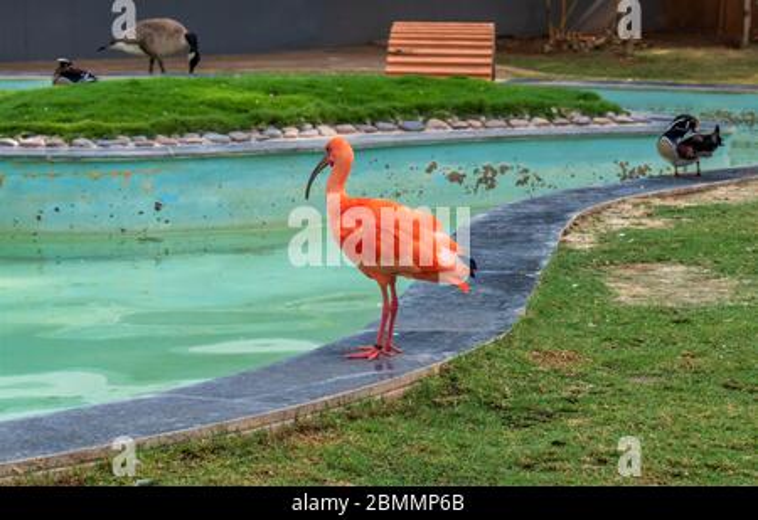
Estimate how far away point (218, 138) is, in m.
14.86
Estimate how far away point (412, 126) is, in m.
16.36
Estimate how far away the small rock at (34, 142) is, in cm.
1400.0
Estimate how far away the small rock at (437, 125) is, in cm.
1659.4
